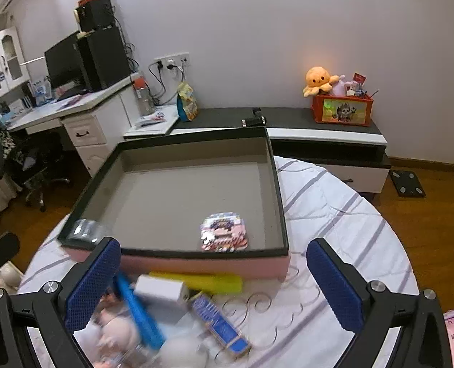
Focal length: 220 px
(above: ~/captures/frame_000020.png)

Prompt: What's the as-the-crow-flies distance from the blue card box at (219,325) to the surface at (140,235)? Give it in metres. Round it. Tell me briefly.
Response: It comes to 0.17 m.

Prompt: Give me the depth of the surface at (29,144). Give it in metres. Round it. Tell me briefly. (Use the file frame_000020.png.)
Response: It's roughly 1.24 m from the lens.

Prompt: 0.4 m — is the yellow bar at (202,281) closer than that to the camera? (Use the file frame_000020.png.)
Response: Yes.

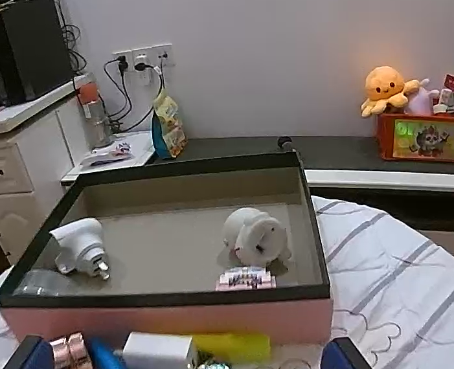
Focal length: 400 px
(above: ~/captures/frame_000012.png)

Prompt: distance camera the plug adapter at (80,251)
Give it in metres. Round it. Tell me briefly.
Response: Depth: 0.37 m.

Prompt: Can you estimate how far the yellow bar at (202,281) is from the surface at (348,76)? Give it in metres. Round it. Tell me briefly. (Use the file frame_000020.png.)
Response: The distance is about 1.34 m.

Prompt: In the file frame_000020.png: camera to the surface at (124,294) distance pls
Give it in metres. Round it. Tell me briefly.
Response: Its depth is about 0.20 m.

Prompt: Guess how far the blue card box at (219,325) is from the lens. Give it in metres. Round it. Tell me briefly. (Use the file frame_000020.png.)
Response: Close to 0.18 m.

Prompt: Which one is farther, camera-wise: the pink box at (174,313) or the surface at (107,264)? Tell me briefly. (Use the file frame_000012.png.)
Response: That's the surface at (107,264).

